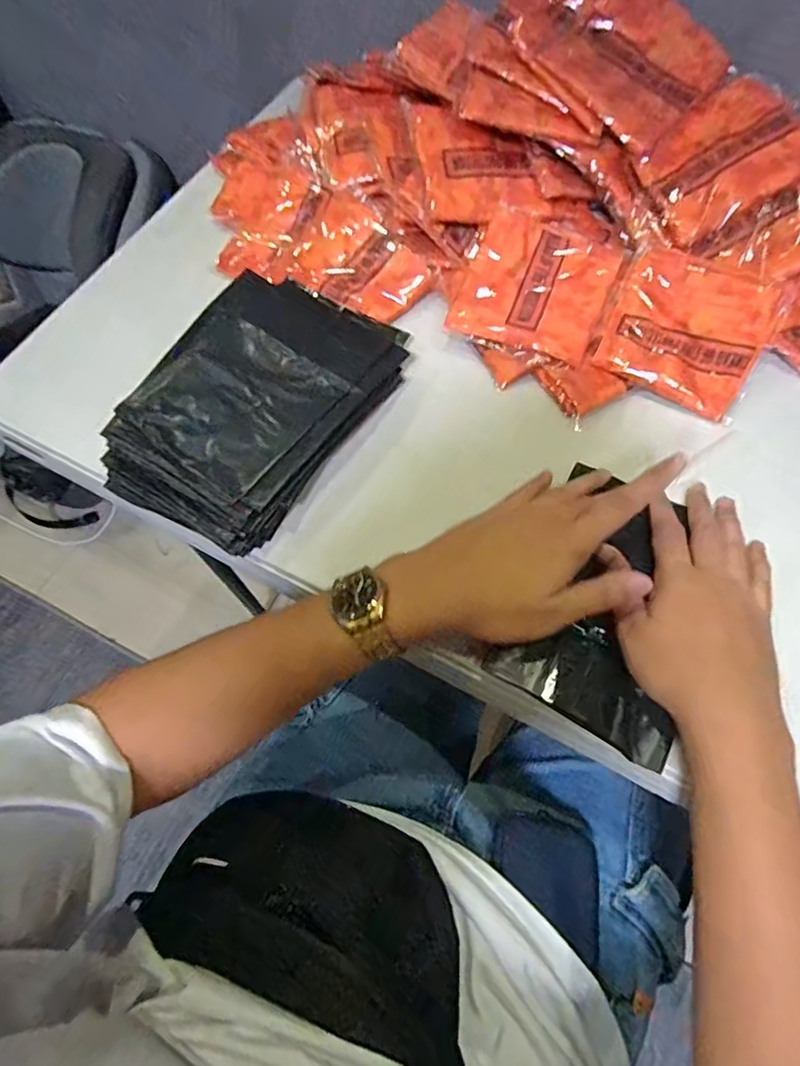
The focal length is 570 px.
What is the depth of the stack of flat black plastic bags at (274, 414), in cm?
47.2
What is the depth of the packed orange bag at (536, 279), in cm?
51.4
